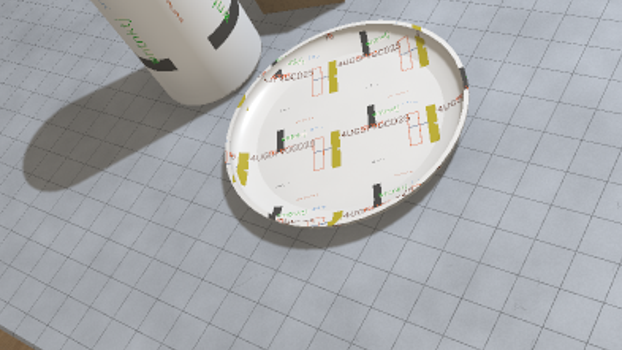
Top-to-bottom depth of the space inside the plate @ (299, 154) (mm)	9 mm
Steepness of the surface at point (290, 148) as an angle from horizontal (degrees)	0°
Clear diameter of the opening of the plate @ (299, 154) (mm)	129 mm
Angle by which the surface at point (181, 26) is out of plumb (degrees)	0°
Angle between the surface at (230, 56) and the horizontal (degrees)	90°
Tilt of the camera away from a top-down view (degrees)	43°
